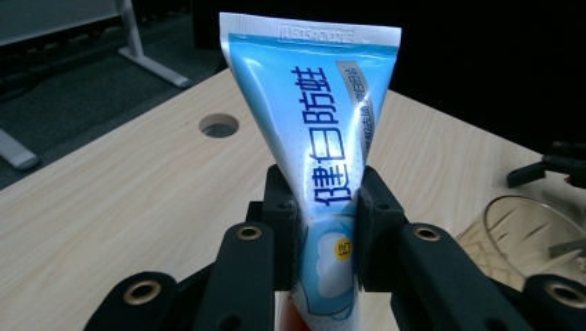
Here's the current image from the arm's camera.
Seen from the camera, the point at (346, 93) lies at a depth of 0.09 metres.
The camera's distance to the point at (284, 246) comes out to 0.08 metres.
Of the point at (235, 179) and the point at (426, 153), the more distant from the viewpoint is the point at (426, 153).
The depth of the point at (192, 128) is 0.37 metres.
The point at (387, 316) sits 0.25 metres from the camera.
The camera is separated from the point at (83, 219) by 0.26 metres.
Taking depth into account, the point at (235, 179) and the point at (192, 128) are 0.10 metres apart.
